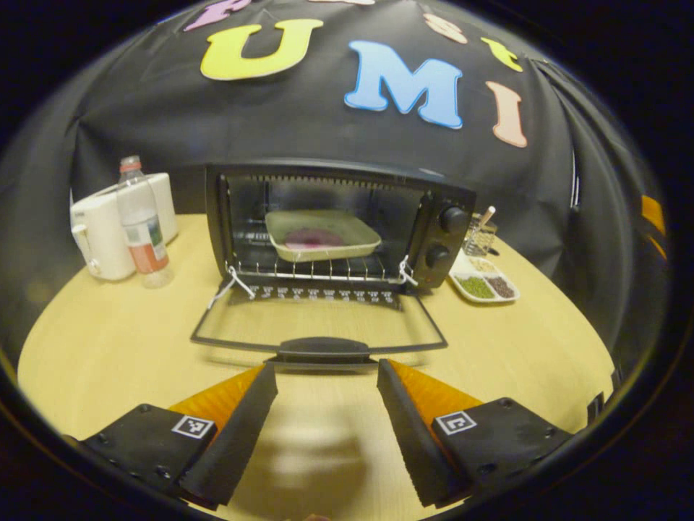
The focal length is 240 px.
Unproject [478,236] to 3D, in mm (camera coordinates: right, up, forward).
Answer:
(310, 63, 477)

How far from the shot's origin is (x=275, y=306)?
0.974 ft

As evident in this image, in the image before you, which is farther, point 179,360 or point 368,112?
point 368,112

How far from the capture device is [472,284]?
15.62 inches

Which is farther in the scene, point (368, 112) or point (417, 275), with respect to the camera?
point (368, 112)

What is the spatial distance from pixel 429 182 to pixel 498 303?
299 millimetres

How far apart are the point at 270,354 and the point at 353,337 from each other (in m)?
0.103

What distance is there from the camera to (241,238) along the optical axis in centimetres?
33.0

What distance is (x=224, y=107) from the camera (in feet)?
1.330

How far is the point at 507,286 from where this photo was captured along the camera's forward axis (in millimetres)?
405

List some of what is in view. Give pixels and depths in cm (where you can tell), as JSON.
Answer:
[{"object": "plastic bottle", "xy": [142, 224], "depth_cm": 23.0}, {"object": "black electric oven", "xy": [436, 217], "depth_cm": 28.4}, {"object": "wire holder", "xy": [479, 235]}, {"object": "white appliance", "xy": [100, 228]}, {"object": "pale green tray", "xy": [324, 233]}]

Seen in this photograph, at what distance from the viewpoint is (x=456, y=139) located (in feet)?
1.779

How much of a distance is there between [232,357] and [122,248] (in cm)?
30.6

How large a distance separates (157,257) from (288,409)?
0.312 metres

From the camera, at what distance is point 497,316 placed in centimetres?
33.7

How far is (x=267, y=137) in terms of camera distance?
18.86 inches

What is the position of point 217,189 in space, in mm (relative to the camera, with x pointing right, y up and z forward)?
(-154, 100, 236)

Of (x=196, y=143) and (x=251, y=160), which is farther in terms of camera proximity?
(x=196, y=143)
